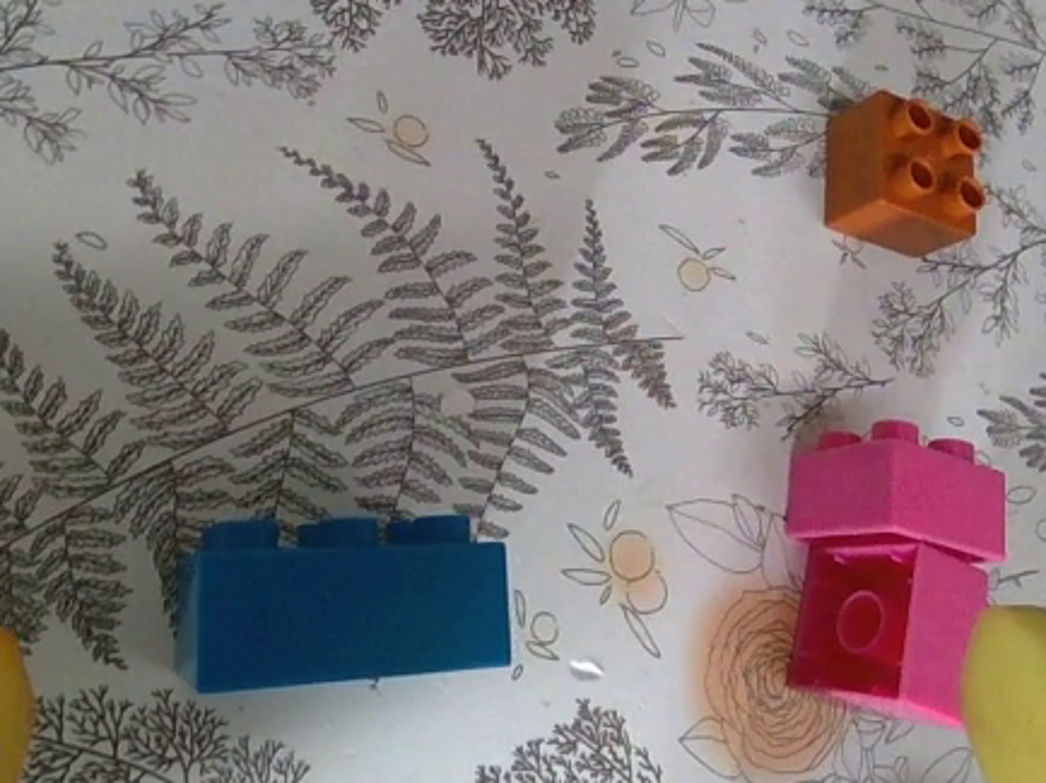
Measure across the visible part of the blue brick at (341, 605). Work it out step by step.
True span ≈ 2.5 cm
Opposite edges: (336, 519), (346, 682)
Span in pixels = √((346 - 336)² + (682 - 519)²) = 163 px
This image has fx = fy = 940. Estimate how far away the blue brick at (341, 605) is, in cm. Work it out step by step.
Distance = focal length × true span / span in pixels = 940 × 2.5 / 163 = 14.4 cm
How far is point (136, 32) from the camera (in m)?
0.18
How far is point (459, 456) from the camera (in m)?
0.18
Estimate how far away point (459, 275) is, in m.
0.20
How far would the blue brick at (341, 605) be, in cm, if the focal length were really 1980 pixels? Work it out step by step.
Distance = focal length × true span / span in pixels = 1980 × 2.5 / 163 = 30.4 cm
